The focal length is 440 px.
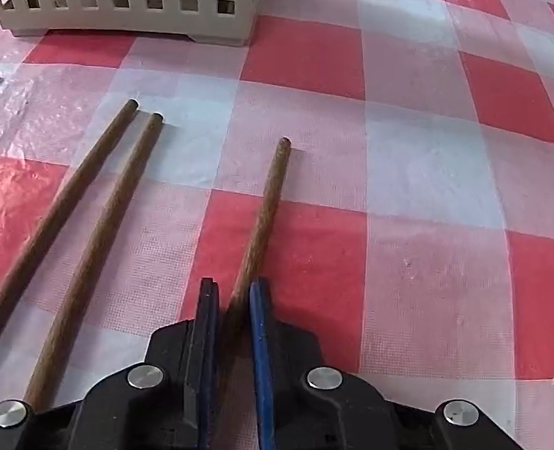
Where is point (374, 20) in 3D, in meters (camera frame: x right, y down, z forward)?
(0.057, -0.113, 0.223)

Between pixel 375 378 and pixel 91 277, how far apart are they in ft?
0.311

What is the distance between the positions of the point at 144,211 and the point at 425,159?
0.368 ft

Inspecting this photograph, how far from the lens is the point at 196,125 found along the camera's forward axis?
170mm

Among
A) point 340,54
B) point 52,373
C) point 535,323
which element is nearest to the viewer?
point 52,373

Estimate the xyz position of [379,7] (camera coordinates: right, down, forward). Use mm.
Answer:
(63, -127, 232)

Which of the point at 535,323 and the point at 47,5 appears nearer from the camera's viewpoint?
the point at 535,323

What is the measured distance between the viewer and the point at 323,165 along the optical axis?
165 mm

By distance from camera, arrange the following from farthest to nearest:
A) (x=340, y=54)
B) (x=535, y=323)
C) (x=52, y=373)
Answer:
(x=340, y=54) > (x=535, y=323) > (x=52, y=373)

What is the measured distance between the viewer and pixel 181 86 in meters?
0.181

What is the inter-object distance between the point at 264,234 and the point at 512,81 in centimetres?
17.0

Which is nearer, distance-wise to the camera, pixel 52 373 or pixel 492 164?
pixel 52 373

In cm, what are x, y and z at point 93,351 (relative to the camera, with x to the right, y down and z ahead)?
(-5.5, 4.0, 12.1)

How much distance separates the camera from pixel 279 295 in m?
0.138

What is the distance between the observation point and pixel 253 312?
110mm

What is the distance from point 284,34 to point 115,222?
0.130 meters

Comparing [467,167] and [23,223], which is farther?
[467,167]

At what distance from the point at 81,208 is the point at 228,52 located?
0.103 metres

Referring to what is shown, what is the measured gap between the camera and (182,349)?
92 millimetres

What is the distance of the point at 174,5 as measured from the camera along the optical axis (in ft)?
0.586

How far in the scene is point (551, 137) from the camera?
18.9 centimetres

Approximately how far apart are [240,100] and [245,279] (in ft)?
0.270

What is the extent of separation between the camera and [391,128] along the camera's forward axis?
179mm
